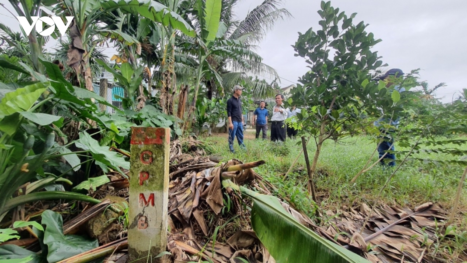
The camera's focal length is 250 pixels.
Tell me how long the man in blue jacket @ (387, 120) is, end to end. Tell me briefly.
I'd guess 1.48 meters.
Find the distance between the man in blue jacket @ (387, 120) and the camera. Tell me briefly.
I'd estimate 3.65 meters.
